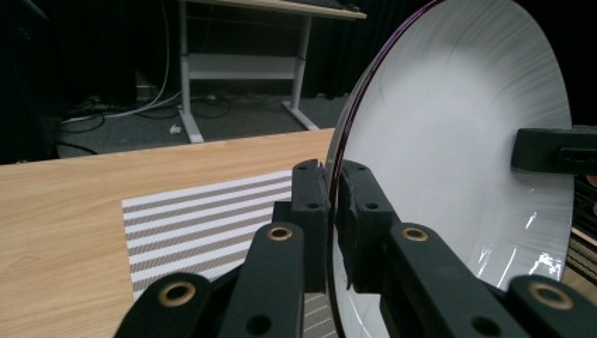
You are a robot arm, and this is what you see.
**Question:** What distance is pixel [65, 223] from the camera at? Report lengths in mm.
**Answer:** 335

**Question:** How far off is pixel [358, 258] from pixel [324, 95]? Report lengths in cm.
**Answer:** 246.9

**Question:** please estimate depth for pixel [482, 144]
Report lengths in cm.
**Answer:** 19.8

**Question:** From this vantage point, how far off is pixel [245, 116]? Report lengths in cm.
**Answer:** 205.5

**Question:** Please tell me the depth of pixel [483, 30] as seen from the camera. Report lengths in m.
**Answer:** 0.174

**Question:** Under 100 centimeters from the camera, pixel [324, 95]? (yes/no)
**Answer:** no

